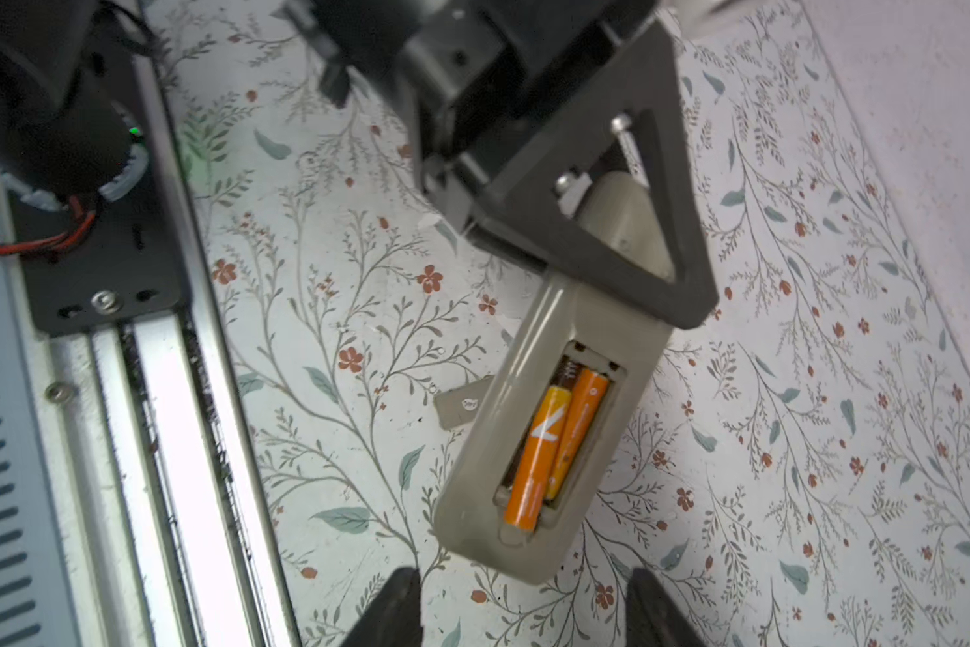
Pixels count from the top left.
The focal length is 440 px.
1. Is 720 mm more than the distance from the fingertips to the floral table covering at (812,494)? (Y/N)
Y
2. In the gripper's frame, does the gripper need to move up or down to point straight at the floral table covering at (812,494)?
down
